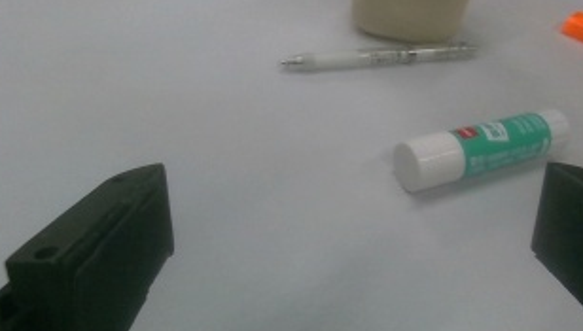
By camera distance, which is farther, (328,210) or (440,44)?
(440,44)

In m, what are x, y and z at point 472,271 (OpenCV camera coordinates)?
(0.080, 0.047, 0.177)

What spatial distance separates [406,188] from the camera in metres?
0.205

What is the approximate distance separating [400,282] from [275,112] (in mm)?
123

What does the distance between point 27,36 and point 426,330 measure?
31.4 cm

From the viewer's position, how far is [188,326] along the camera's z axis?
0.159 m

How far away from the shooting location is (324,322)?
0.529 feet

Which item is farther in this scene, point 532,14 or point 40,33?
point 532,14

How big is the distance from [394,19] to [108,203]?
0.262 meters

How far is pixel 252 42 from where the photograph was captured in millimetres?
300

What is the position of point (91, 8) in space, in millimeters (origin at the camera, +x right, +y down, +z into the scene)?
(-155, -123, 324)

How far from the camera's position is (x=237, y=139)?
0.230m

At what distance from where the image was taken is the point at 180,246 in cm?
18.3

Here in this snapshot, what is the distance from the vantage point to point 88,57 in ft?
0.916

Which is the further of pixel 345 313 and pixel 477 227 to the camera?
pixel 477 227

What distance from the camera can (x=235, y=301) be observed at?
6.56 inches

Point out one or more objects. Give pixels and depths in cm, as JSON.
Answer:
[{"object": "glue stick", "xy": [477, 148], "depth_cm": 19.7}]

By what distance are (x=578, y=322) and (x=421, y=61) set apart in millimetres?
189
